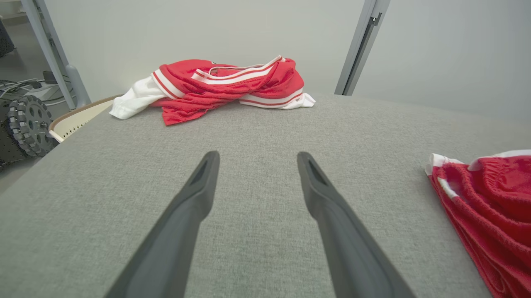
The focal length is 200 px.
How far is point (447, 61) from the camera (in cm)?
60.9
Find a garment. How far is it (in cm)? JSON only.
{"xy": [194, 85], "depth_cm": 29.8}
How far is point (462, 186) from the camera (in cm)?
18.5
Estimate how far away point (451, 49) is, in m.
0.59
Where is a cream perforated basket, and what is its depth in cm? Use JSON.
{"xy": [72, 120], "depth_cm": 65.0}
